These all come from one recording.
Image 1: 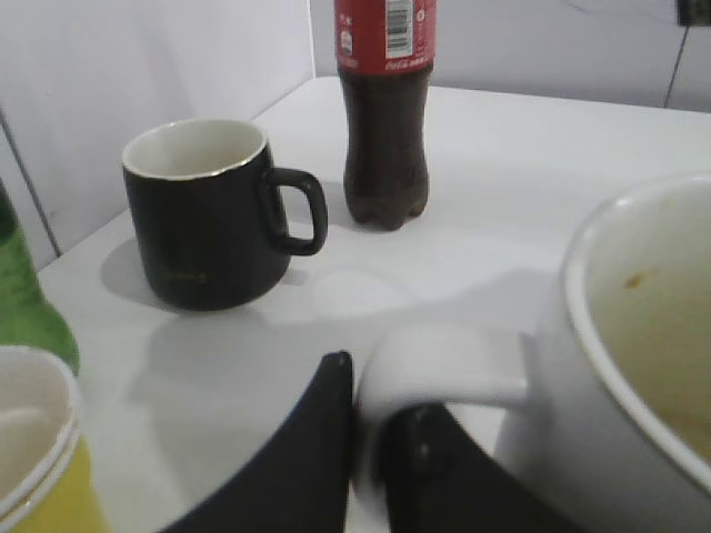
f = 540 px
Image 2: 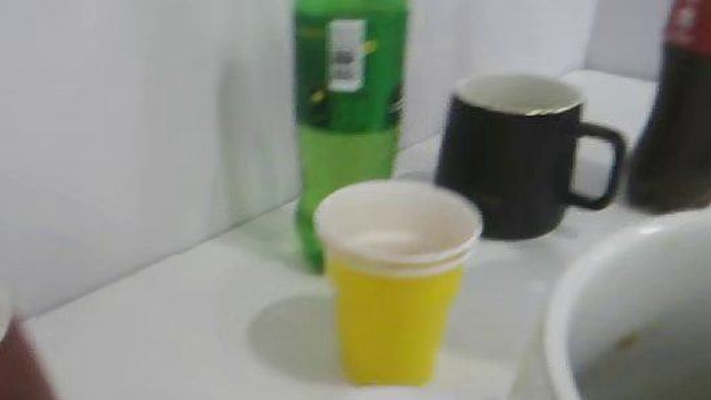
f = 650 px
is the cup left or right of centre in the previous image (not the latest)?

right

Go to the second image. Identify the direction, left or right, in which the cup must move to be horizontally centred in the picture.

left

